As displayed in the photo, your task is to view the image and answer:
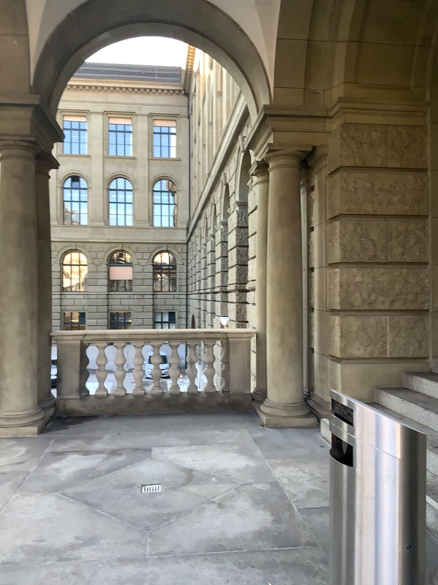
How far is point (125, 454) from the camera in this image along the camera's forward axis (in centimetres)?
433

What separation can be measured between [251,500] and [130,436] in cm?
192

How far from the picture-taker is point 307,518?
310 cm

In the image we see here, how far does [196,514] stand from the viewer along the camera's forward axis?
3170mm

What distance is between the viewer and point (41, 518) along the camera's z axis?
3100 mm

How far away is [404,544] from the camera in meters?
1.83

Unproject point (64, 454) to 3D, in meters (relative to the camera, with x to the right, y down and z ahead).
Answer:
(-1.38, 1.50, 4.33)

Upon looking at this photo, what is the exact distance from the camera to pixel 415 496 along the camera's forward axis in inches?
71.1

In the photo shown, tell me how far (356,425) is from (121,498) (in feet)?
7.25

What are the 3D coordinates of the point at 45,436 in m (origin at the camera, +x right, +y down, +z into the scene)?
(-1.75, 1.52, 4.90)

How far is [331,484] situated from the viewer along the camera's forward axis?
361 cm

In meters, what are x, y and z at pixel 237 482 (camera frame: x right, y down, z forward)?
(0.15, 1.49, 3.69)

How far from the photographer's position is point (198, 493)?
3.48 meters

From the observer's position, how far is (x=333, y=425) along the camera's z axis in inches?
163
